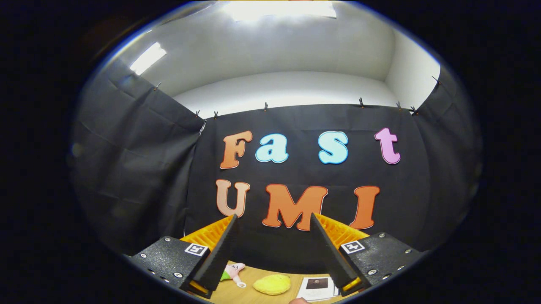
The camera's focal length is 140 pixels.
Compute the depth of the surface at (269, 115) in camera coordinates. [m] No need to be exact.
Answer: Roughly 1.06 metres
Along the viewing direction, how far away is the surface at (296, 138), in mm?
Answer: Roughly 890 millimetres
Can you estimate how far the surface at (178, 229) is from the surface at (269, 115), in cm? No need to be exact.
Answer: Roughly 132 centimetres
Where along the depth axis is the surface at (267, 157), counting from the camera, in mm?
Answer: Roughly 903 millimetres
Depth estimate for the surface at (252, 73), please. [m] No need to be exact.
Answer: Roughly 2.04 metres
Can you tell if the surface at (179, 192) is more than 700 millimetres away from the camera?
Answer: Yes
